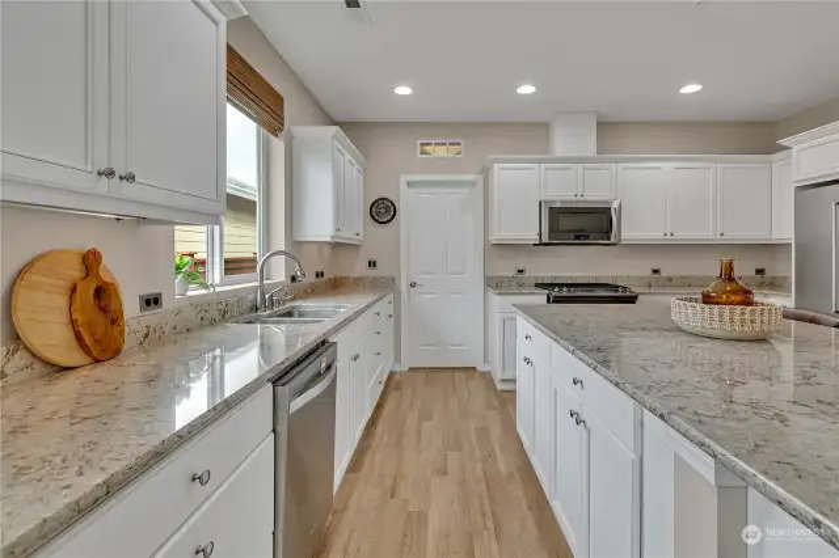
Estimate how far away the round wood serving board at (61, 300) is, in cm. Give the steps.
Edges: (68, 249), (68, 367)
Actual size ~ 32.6 cm
Size in the image = 367 - 249 = 118 px
Focal length ~ 460 px
Depth = focal length * actual size / size in the image = 460 * 32.6 / 118 = 127.1 cm
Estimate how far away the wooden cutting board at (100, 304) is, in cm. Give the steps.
Edges: (87, 249), (103, 361)
Actual size ~ 34.5 cm
Size in the image = sqrt((103 - 87)**2 + (361 - 249)**2) = 113 px
Depth = focal length * actual size / size in the image = 460 * 34.5 / 113 = 140.4 cm
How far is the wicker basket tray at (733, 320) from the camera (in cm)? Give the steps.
Edges: (670, 313), (780, 324)
Actual size ~ 36.6 cm
Size in the image = sqrt((780 - 670)**2 + (324 - 313)**2) = 111 px
Depth = focal length * actual size / size in the image = 460 * 36.6 / 111 = 151.7 cm
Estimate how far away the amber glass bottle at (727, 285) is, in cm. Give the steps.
Edges: (700, 295), (754, 295)
Actual size ~ 18.7 cm
Size in the image = 754 - 700 = 54 px
Depth = focal length * actual size / size in the image = 460 * 18.7 / 54 = 159.3 cm
